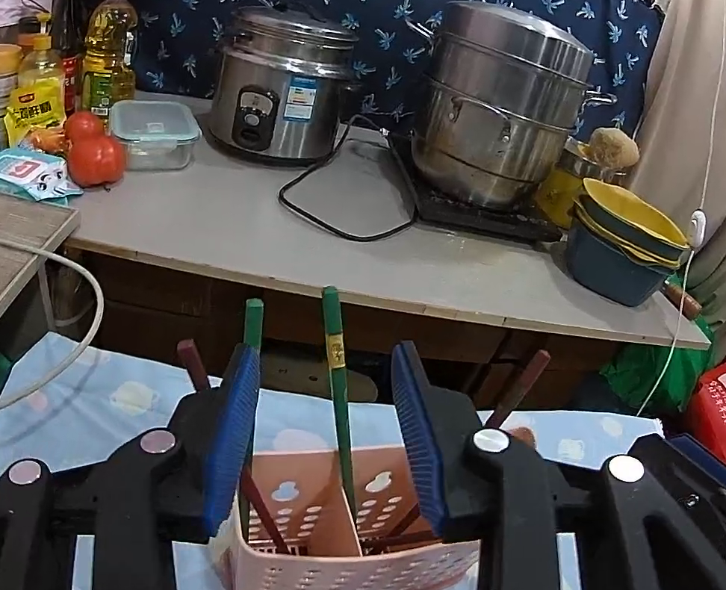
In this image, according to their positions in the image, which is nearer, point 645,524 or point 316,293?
point 645,524

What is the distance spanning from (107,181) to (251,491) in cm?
54.8

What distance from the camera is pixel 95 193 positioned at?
0.566 meters

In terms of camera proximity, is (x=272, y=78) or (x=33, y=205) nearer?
(x=33, y=205)

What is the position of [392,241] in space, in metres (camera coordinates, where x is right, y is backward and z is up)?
(0.044, -0.676, 0.078)

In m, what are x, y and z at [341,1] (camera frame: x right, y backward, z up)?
(-0.035, -0.837, 0.623)

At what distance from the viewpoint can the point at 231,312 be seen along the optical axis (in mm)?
717

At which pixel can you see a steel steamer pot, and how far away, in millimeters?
[503, 101], 634 millimeters

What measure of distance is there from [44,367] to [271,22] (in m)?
0.603

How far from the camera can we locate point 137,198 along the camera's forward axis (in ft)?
1.923

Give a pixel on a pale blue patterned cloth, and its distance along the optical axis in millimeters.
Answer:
(77, 407), 350 millimeters

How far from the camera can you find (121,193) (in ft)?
1.910

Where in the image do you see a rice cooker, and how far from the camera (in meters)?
[282, 86], 0.678 meters

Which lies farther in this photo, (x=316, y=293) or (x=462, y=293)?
(x=462, y=293)

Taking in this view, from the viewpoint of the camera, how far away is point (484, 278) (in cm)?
66.2

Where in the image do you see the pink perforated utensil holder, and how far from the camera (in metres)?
(323,541), 0.276 metres

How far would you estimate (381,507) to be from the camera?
0.298 meters

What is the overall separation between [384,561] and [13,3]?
1.030 m

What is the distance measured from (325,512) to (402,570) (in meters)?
0.067

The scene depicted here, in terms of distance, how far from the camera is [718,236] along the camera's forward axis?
1.031 metres

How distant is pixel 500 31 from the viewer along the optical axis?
58.0cm

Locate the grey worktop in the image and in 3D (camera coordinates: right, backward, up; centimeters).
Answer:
(249, 213), at (-16.2, -63.4, 11.5)
